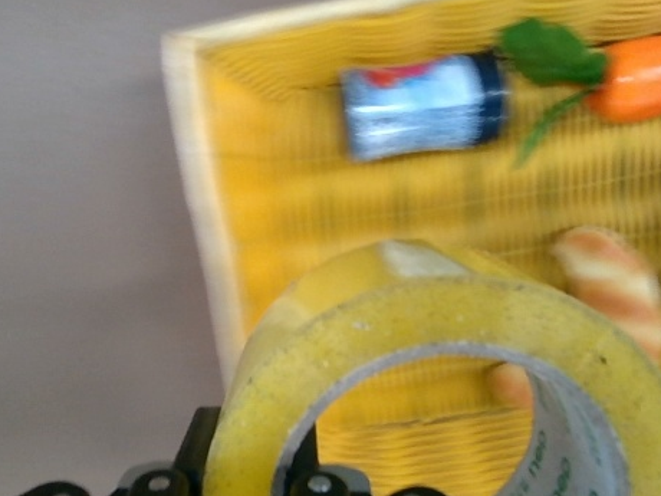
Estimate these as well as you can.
Prompt: From the camera, how far is the point at column 414, row 168? In cm, please. Round it.
Response: approx. 33cm

Prompt: Is it the point at column 398, row 84 or the point at column 477, row 304 that's farther from the camera?
Response: the point at column 398, row 84

Prompt: How far is the point at column 398, row 84 located from the point at column 414, row 168? In cm, please. Round it.
Response: approx. 7cm

